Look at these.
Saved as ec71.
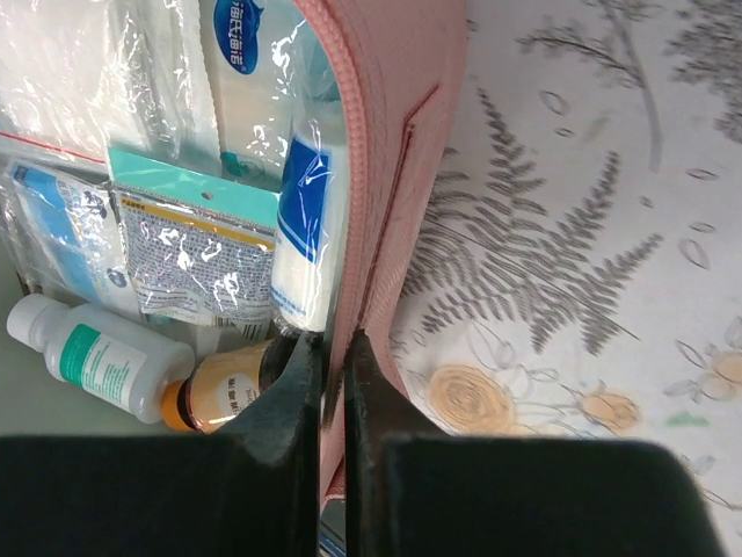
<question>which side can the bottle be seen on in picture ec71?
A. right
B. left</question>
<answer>B. left</answer>
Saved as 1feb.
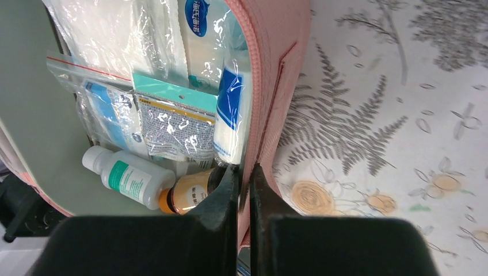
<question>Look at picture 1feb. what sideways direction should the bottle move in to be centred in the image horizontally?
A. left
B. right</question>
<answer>B. right</answer>
